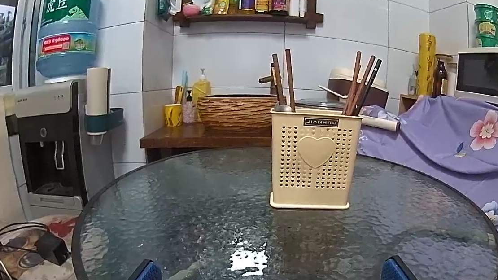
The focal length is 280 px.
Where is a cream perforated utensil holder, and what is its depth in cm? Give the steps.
Pixel: (313, 143)
Edge pixels: (314, 208), (316, 109)
Apparent size = √((316 − 314)² + (208 − 109)²) = 99 px
Real size ≈ 15.9 cm
Depth = focal length × real size / apparent size = 280 × 15.9 / 99 = 45.0 cm
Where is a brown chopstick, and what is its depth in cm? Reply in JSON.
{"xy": [289, 62], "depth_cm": 37.9}
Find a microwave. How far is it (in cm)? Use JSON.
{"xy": [491, 74], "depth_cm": 79.5}
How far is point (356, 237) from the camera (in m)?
0.370
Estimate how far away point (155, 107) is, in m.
1.129
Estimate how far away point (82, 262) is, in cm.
27.2
